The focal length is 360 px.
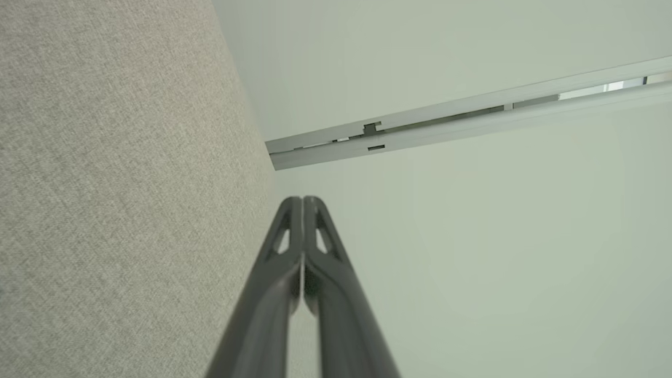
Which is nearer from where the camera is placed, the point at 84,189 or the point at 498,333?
the point at 84,189

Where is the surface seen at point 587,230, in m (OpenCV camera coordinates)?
(0.528, 0.087, 0.798)

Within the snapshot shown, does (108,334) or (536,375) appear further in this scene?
(536,375)

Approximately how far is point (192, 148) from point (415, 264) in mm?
734

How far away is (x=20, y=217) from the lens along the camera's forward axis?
0.131 meters

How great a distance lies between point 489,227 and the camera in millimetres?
820

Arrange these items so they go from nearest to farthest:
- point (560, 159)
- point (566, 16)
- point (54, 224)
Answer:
point (54, 224) → point (566, 16) → point (560, 159)

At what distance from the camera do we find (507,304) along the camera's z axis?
92.6 centimetres

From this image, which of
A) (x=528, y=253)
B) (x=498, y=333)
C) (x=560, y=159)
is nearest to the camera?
(x=560, y=159)

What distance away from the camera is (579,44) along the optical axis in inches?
24.97

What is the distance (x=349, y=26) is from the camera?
628 millimetres

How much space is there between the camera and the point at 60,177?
0.494ft

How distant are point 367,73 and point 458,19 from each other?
0.171 metres

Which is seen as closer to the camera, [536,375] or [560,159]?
[560,159]

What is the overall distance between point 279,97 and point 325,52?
0.124 meters

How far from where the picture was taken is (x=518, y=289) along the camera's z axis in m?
0.896

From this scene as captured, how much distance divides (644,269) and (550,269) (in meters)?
0.196

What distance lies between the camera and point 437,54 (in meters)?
0.649

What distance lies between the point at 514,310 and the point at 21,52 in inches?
41.41

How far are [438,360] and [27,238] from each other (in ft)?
3.717

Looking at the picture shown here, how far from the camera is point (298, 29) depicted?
0.632 meters

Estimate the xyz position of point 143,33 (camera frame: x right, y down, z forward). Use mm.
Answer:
(-132, -109, 227)

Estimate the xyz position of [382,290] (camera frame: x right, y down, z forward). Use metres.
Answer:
(0.122, 0.265, 0.952)
